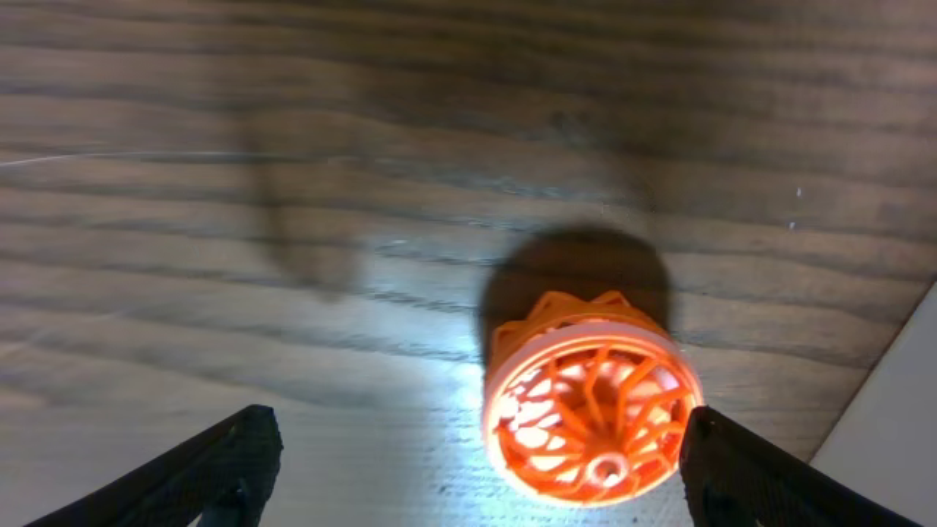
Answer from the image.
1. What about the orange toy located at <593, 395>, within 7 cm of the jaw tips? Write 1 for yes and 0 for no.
1
